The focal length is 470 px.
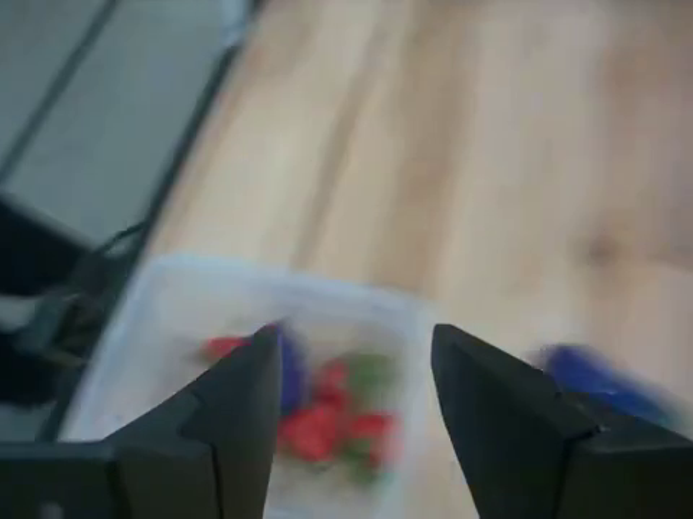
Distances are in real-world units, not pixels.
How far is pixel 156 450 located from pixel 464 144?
35.4 centimetres

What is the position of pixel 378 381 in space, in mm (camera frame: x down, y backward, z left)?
(77, -298, -20)

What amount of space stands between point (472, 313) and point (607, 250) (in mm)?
94

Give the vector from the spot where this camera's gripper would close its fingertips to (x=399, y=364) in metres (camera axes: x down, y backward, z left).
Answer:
(0.047, -0.191, -0.030)

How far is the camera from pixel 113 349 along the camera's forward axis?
34.3 centimetres

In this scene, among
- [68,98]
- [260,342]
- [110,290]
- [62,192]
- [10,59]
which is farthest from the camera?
[10,59]

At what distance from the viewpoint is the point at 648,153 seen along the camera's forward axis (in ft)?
1.089

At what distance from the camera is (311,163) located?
384 mm

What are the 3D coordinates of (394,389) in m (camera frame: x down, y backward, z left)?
(0.081, -0.295, -0.030)

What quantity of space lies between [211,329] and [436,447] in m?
0.172

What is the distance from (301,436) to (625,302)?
213mm

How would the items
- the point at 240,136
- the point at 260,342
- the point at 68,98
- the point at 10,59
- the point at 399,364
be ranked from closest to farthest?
the point at 260,342, the point at 399,364, the point at 240,136, the point at 68,98, the point at 10,59

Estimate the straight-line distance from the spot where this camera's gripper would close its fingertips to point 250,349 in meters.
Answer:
0.029

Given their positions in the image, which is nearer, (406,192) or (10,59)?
(406,192)

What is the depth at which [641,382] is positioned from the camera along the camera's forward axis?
0.894 feet

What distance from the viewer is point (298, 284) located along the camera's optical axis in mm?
339

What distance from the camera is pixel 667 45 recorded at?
14.45 inches

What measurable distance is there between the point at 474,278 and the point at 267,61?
0.291m

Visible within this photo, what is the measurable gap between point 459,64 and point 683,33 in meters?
0.162

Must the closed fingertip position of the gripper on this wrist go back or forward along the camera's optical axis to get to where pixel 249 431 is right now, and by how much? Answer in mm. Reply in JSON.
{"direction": "back", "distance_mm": 36}

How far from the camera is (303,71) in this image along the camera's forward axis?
0.432 meters

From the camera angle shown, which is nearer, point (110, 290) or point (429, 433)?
point (429, 433)

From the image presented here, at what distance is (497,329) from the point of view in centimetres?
30.0

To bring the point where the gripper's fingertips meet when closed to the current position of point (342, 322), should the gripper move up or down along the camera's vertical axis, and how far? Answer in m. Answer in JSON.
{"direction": "down", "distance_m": 0.024}

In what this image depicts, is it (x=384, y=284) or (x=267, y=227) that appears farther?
(x=267, y=227)

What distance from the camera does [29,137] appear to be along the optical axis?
62.10 inches

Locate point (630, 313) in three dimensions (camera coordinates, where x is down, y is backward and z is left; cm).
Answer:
(3.2, -29.0, -16.9)
